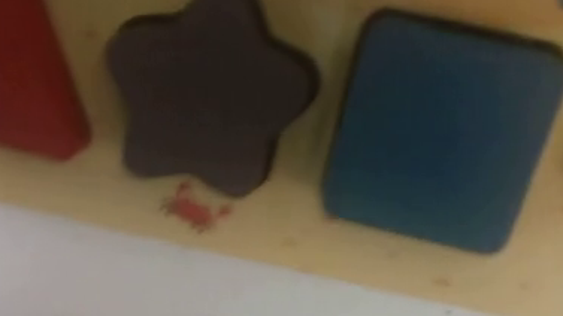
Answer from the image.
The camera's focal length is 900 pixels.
Relative to the dark blue square tile at pixel (441, 128), is steering to the right a move away from or toward it?
=> Toward
Which side border of the image, right or left, has less space between it and the dark blue square tile at pixel (441, 128)?
=> Right
